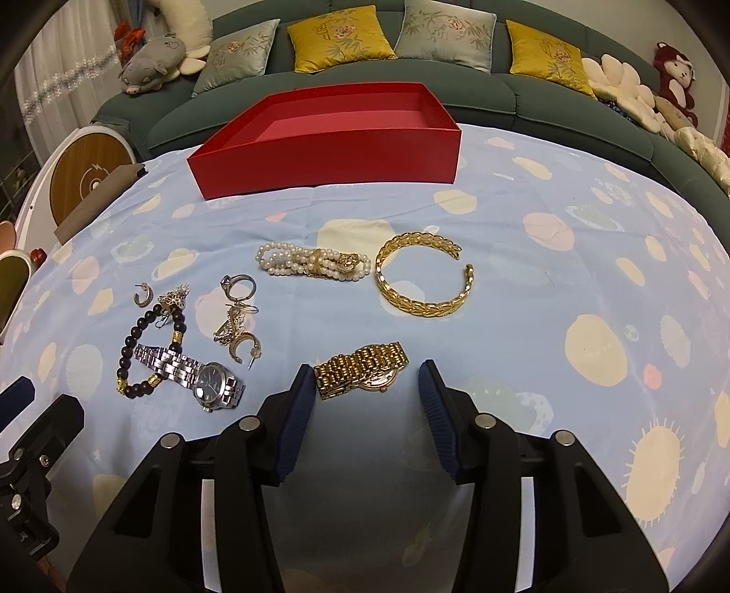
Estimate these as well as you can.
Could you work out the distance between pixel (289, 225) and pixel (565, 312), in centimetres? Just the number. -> 19.4
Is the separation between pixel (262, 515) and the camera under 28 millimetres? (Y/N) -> N.
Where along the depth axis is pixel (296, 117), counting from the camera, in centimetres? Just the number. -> 37.0
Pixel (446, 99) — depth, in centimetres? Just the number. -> 66.1
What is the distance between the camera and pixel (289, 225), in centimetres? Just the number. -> 19.5
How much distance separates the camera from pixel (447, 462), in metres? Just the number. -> 0.073
